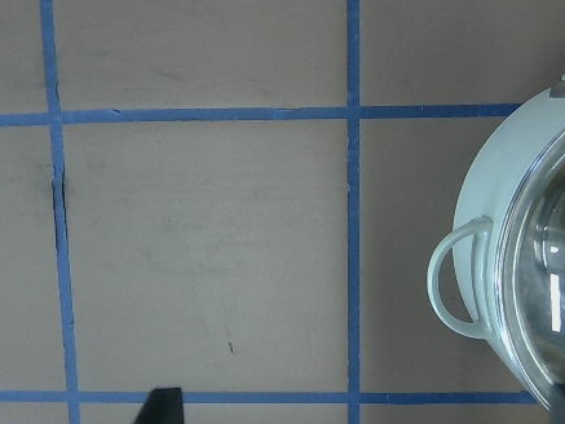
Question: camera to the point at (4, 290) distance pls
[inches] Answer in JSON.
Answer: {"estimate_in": 20.5}

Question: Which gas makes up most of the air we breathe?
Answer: Nitrogen

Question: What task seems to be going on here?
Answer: A robot or hand-held gripper seems to be working near a lidded pot, though the exact task isn't clear.

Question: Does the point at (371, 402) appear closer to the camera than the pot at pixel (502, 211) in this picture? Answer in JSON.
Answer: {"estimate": false}

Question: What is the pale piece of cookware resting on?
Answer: It is resting on a grey surface marked with a grid of blue lines.

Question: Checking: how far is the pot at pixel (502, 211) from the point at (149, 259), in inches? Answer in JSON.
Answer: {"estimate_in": 11.5}

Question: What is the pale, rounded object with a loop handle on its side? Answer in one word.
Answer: Pot

